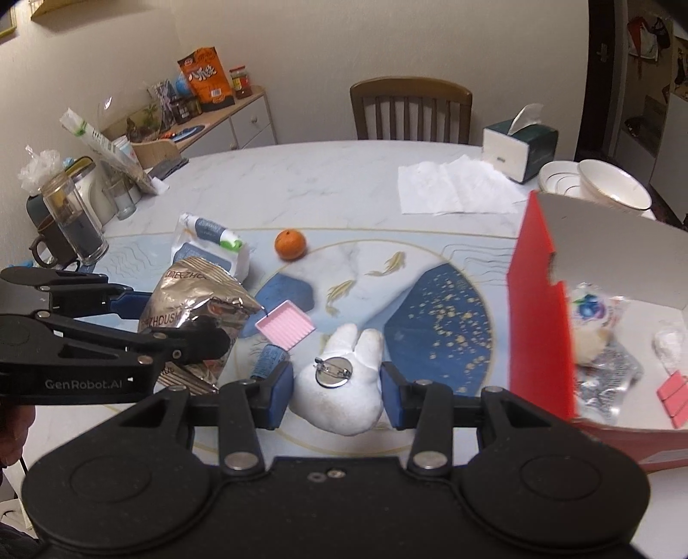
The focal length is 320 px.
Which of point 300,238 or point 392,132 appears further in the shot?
point 392,132

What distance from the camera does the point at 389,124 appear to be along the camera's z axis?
3.670 feet

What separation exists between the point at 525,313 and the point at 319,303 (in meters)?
0.20

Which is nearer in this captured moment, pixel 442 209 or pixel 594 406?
pixel 594 406

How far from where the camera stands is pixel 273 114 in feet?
3.90

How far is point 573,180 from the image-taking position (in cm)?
35.6

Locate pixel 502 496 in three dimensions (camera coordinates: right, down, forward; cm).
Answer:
(2.9, 3.5, 4.2)

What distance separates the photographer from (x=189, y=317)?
0.529ft

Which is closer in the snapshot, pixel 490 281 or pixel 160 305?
pixel 160 305

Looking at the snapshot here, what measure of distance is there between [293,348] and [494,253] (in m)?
0.25

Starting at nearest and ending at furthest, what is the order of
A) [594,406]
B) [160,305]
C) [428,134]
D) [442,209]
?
1. [160,305]
2. [594,406]
3. [442,209]
4. [428,134]

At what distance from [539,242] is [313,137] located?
1.24m

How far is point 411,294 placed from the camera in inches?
12.50

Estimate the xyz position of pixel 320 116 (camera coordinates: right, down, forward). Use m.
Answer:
(-0.064, -0.722, 1.163)

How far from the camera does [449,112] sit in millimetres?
967

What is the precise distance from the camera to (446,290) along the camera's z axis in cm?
31.3

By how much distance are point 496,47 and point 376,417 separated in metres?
1.26

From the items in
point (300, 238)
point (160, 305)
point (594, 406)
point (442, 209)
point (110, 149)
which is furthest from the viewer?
point (110, 149)

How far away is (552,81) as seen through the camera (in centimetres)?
78.9

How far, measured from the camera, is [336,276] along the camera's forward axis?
348 mm

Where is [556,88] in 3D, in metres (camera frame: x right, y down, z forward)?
(0.826, -0.773, 0.804)

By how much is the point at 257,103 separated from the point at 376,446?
4.140ft

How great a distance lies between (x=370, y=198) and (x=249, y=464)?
43.2cm
